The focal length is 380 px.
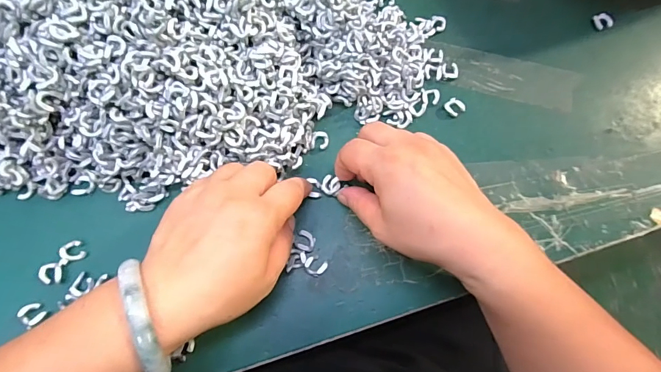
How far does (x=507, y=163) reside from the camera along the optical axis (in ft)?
1.017

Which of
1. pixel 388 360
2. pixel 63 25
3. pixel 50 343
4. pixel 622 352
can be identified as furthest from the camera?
pixel 388 360

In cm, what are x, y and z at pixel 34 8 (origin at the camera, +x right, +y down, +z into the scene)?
(-19.8, -11.8, 25.1)

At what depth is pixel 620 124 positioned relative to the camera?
32.6 cm

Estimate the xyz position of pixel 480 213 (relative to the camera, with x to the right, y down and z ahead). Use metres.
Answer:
(0.088, 0.016, 0.221)

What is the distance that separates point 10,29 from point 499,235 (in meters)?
0.344

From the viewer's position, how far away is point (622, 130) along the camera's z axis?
0.324 metres

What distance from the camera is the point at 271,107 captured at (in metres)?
0.283

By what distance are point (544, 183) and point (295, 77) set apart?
0.219m

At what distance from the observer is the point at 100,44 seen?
0.258 metres

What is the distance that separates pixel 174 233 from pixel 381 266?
5.81 inches

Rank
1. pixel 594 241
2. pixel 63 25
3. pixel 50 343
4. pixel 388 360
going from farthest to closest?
pixel 388 360 > pixel 594 241 > pixel 63 25 > pixel 50 343

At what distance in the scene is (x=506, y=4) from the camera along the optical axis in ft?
1.171

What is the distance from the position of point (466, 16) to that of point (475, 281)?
256 millimetres

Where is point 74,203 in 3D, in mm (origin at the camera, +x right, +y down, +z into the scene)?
(-196, 13, 287)

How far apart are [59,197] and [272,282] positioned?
0.604 ft

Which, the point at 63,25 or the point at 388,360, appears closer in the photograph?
the point at 63,25

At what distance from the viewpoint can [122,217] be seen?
28.4 cm

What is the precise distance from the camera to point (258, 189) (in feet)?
0.777

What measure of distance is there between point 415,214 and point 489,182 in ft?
0.384

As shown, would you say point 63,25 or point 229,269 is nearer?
point 229,269

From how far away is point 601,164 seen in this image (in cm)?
31.2
